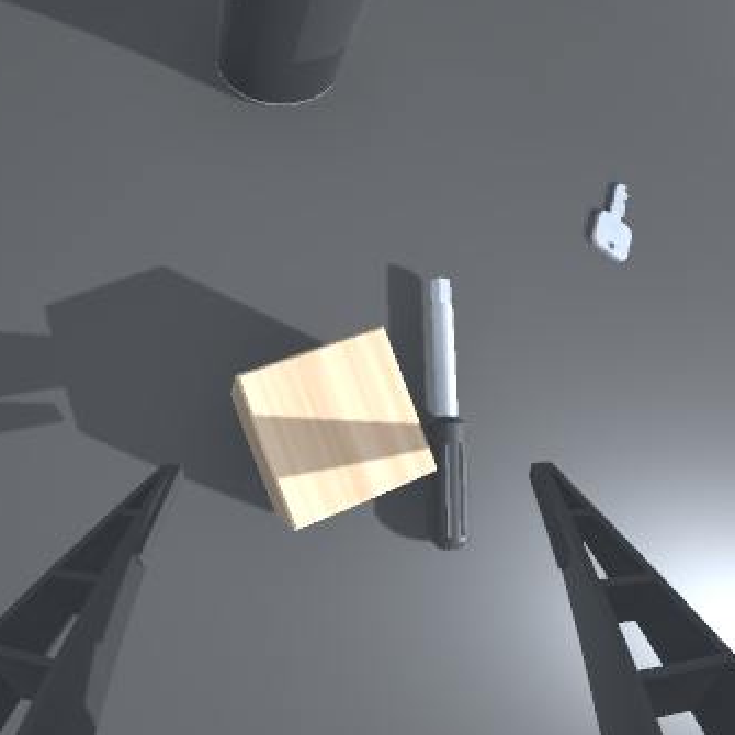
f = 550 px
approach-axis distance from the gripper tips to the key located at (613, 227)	132 mm.
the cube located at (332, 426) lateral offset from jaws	Left by 6 mm.
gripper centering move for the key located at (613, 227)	Right by 119 mm / up by 39 mm.
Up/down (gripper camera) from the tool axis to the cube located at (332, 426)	Up.
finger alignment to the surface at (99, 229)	Left by 94 mm / up by 56 mm.
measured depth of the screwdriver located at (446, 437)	189 mm.
